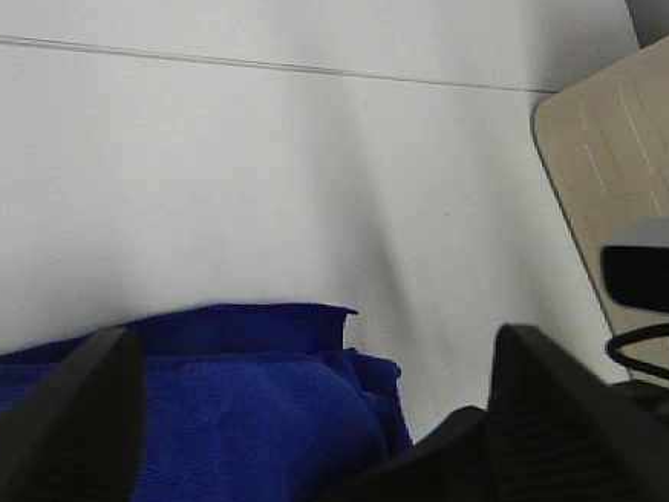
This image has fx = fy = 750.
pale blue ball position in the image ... not found
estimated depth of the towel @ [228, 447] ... 261 mm
